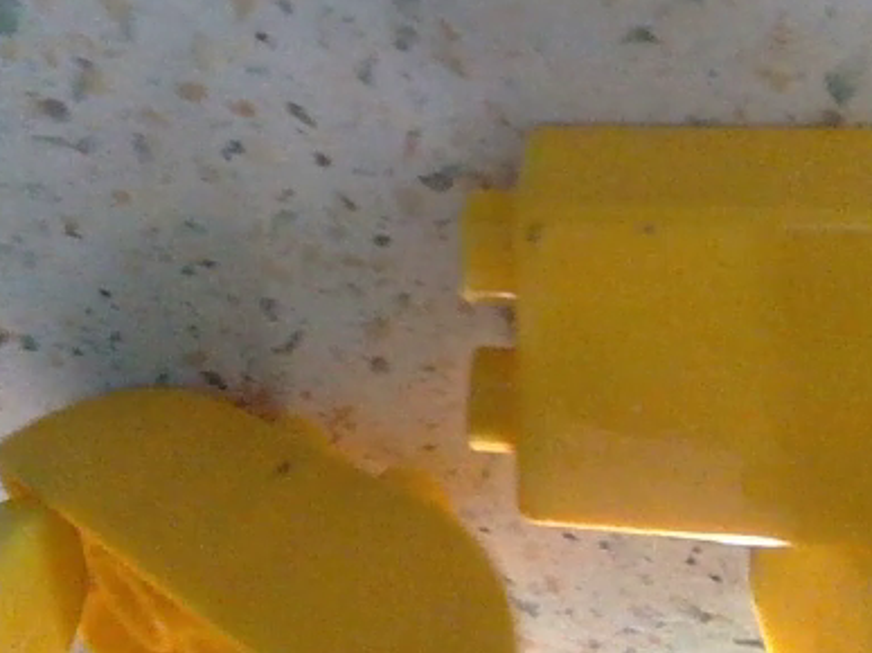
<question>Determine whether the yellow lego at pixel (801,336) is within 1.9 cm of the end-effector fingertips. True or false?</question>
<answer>false</answer>
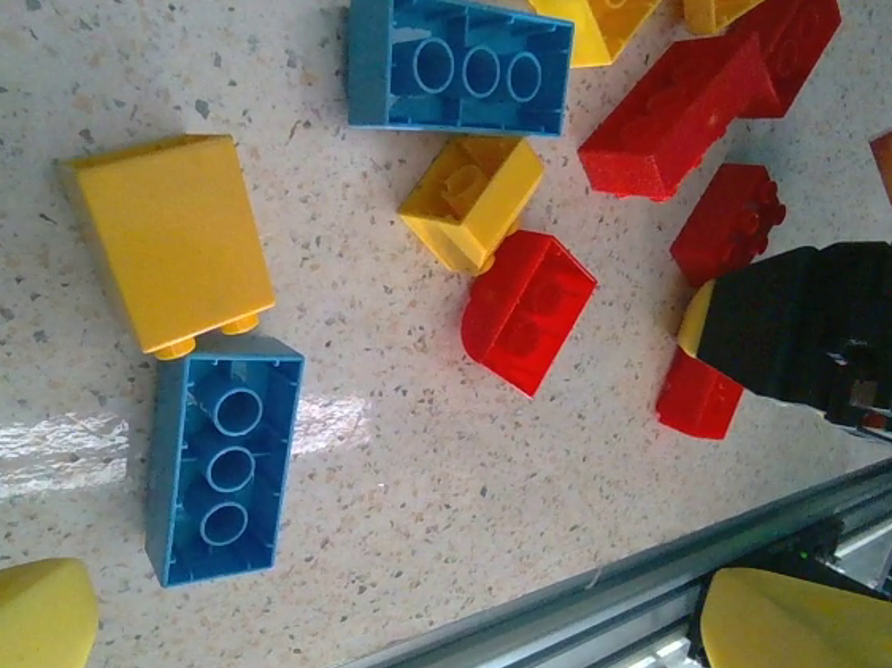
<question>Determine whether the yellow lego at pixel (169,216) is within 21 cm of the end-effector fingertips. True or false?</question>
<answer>true</answer>
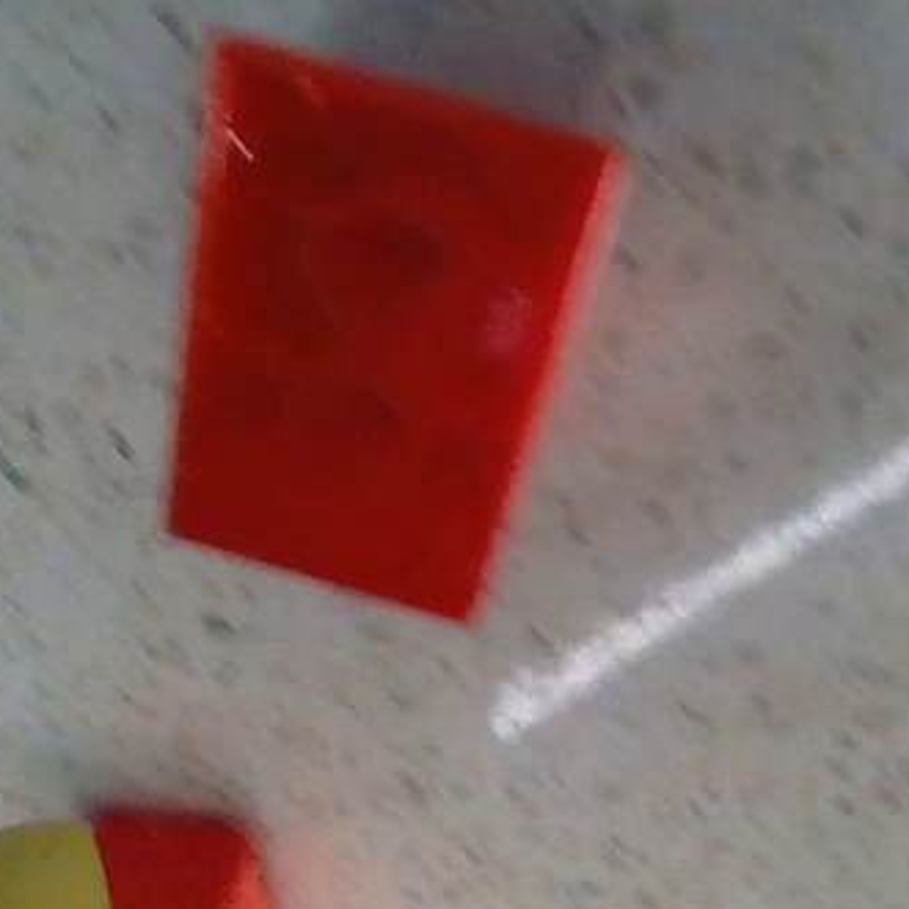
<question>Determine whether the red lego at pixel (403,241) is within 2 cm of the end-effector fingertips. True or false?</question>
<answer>false</answer>
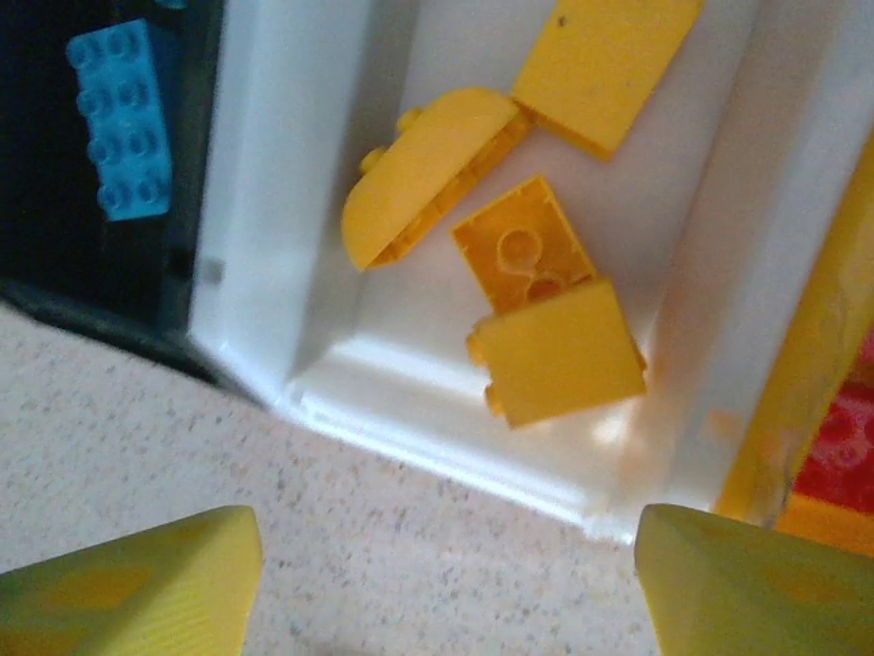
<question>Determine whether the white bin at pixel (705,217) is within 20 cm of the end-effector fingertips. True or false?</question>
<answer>true</answer>
